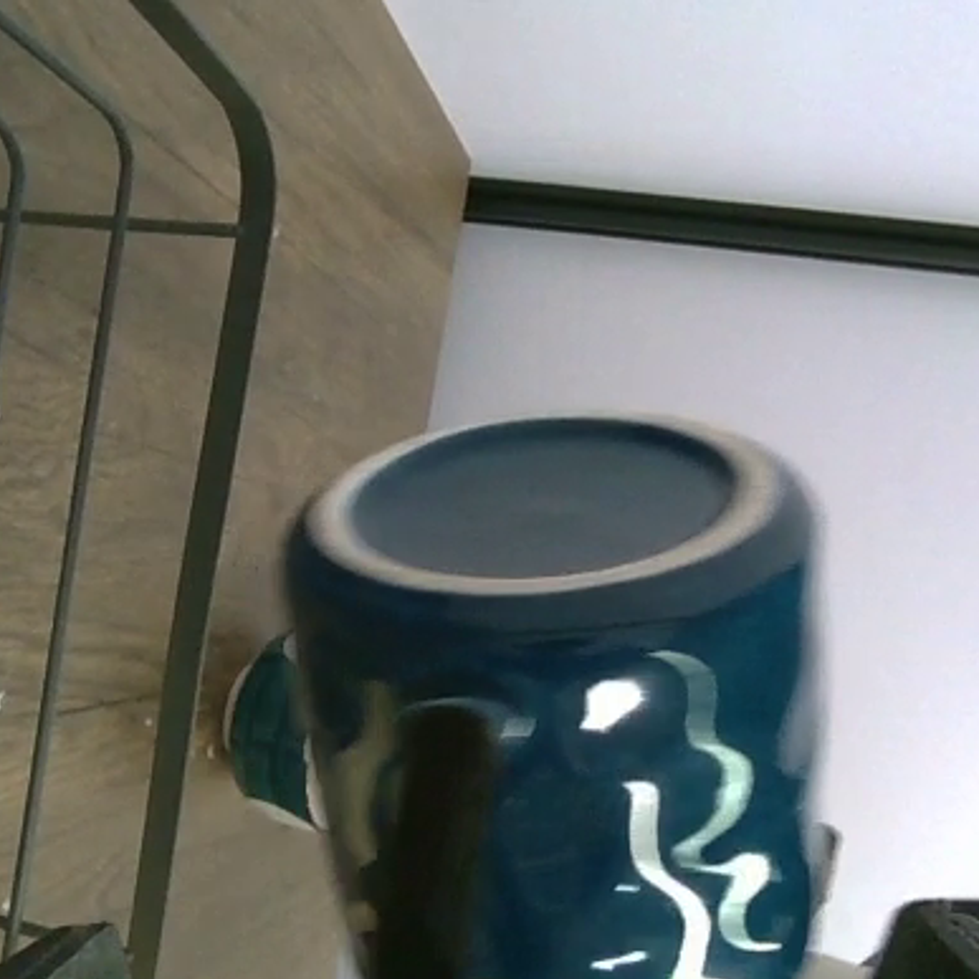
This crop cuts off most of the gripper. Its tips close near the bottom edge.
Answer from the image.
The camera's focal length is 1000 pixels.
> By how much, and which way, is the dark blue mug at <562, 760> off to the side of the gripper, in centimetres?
Right 0.6 centimetres
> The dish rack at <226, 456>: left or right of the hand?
Left
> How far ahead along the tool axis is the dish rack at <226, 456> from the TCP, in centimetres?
17.4 centimetres
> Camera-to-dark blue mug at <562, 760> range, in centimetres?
12.4 centimetres
